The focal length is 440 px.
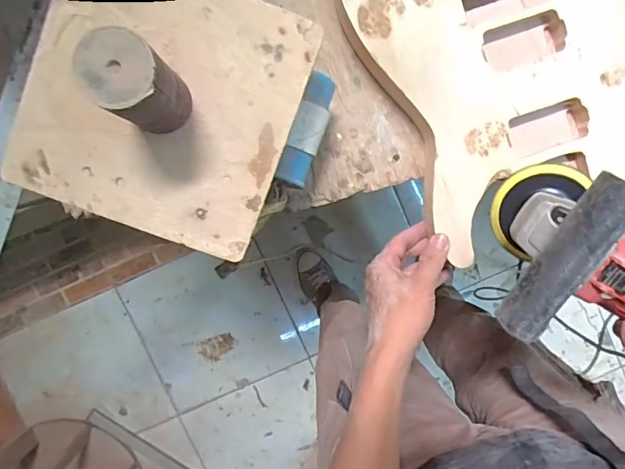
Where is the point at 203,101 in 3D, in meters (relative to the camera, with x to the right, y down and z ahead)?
(-0.085, -0.103, 0.344)

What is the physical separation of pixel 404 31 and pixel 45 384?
127.6 centimetres

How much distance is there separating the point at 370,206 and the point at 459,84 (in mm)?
786

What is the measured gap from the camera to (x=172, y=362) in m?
1.222

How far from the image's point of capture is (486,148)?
1.433 ft

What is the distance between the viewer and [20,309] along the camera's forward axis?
122.5cm

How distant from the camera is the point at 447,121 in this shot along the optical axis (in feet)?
1.437

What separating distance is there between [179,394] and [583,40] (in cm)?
121.9

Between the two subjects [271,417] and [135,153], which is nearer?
[135,153]

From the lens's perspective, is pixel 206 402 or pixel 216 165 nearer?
pixel 216 165

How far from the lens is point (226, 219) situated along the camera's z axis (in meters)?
0.351

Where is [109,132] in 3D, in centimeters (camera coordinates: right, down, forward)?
(-15.8, -8.0, 34.6)

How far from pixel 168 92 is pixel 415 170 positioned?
28.4 centimetres

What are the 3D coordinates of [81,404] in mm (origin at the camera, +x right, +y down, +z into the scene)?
(-638, 471, 1225)

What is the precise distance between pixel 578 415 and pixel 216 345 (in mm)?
956

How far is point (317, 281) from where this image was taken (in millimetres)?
1170

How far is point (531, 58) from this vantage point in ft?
1.442

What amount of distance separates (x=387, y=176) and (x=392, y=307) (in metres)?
0.147

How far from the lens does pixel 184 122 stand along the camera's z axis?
1.112 ft

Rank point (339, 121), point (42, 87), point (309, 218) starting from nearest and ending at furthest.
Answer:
point (42, 87) < point (339, 121) < point (309, 218)

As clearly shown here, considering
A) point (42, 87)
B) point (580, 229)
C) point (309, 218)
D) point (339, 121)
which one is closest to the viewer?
point (580, 229)

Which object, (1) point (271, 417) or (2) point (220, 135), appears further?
(1) point (271, 417)

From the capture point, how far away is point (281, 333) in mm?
1245
